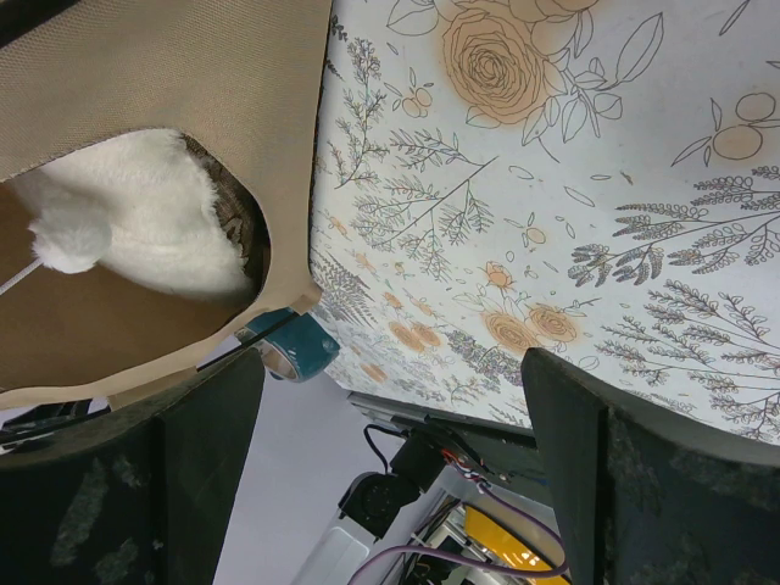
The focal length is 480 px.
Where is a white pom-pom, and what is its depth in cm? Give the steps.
Pixel: (71, 230)
Edges: (65, 201), (77, 272)
Span in pixels = sqrt((77 - 65)^2 + (272 - 201)^2) = 72 px
True span ≈ 3.9 cm
Depth = focal length * true span / span in pixels = 480 * 3.9 / 72 = 26.0 cm
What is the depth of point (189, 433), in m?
0.097
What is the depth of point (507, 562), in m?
0.841
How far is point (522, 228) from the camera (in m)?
0.212
